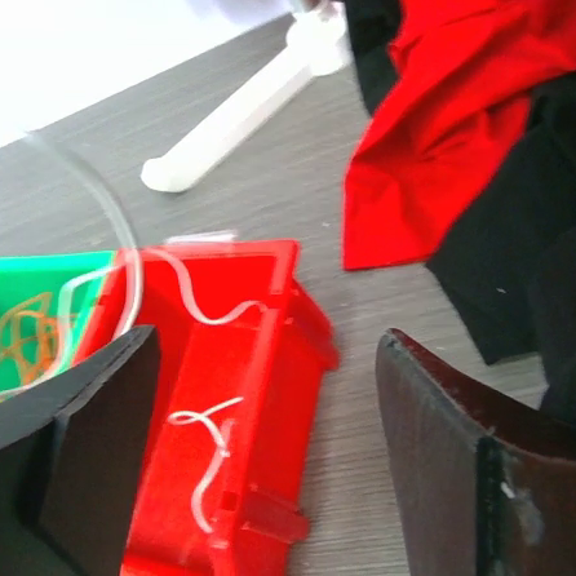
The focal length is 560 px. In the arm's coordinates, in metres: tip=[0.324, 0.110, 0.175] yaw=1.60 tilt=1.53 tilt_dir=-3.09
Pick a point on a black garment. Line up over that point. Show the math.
Black garment: at (375, 17)
Going straight down, the gripper lands at: (424, 492)
Gap right in the picture ≈ 0.032 m (measured parallel to the ground, though from here the point appears left of the landing spot)
Gap up in the picture ≈ 0.328 m
Picture right, in the arm's axes = (cos(yaw), sin(yaw)) = (cos(1.60), sin(1.60)) = (-0.029, 1.000)
Picture up, in the arm's axes = (-sin(yaw), cos(yaw)) = (-1.000, -0.029)
Move = gap right × picture right + gap up × picture up = 0.032 × (-0.029, 1.000) + 0.328 × (-1.000, -0.029) = (-0.329, 0.022) m
Goal = tip + move = (0.324, 0.110) + (-0.329, 0.022) = (-0.005, 0.132) m
Distance to move = √((-0.329)² + 0.022²) = 0.330 m
Lined up to begin with (within 0.02 m)? 0.330 ≥ 0.02, so no
